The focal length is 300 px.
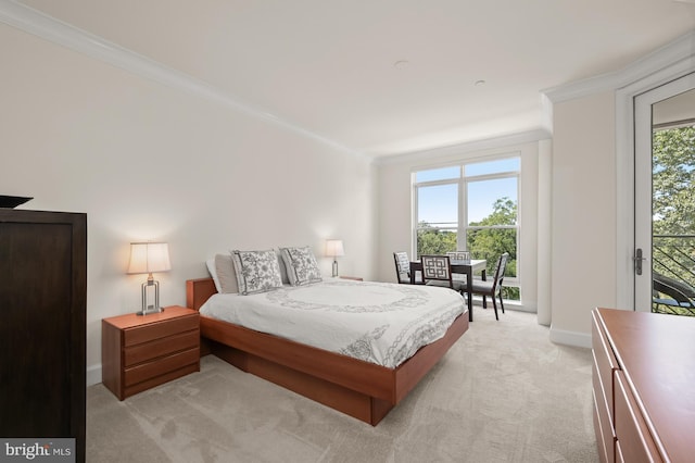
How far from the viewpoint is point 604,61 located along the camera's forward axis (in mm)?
2816

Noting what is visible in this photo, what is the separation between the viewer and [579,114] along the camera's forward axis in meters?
3.28

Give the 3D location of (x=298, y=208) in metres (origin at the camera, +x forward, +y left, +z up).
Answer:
(4.38, 0.71, 0.34)

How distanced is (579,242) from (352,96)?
298cm

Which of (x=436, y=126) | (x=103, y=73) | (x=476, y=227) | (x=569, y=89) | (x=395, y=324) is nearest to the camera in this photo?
(x=395, y=324)

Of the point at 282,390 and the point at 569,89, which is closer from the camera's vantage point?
the point at 282,390

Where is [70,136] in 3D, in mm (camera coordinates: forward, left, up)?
(2389, 2182, 747)

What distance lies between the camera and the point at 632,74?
2.91 metres

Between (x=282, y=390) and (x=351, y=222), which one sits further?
(x=351, y=222)

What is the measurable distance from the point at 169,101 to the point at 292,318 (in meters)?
2.44

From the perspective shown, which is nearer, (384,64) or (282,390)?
(282,390)

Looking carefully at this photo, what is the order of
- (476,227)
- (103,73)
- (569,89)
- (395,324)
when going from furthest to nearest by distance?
(476,227) > (569,89) > (103,73) > (395,324)

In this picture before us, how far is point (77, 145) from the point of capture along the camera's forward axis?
2420 mm

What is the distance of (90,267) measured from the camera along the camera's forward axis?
245cm

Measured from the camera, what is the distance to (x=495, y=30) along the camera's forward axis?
2.36 metres

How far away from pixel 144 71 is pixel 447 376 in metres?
3.84

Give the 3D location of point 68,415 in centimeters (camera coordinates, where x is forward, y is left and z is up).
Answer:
(116, 106, -70)

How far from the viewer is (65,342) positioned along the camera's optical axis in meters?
1.15

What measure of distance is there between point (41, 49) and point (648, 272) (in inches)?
215

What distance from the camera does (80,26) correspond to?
2.32 metres

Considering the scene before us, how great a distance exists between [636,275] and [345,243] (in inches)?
146

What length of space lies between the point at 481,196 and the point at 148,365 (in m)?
5.13

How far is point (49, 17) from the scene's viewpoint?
2217mm
